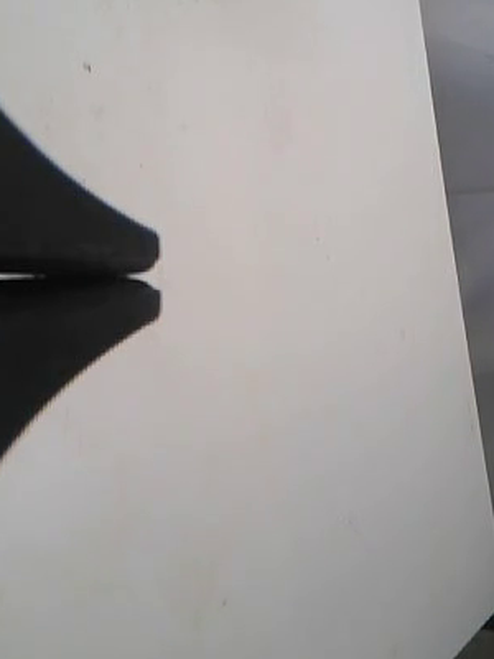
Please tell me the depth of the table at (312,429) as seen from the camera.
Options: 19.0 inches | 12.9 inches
19.0 inches

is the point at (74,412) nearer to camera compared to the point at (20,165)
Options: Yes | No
No

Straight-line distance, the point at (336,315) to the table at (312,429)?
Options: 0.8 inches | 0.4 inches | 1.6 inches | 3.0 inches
3.0 inches

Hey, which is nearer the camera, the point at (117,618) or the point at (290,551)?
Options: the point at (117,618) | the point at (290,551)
the point at (117,618)

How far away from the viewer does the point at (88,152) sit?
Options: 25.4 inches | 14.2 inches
14.2 inches

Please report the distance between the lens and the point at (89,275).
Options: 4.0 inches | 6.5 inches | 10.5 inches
4.0 inches

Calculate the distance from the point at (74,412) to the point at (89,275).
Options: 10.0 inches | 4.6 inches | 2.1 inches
10.0 inches

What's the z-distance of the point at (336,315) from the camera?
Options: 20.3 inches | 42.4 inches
20.3 inches

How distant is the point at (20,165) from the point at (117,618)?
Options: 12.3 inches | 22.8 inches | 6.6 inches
12.3 inches

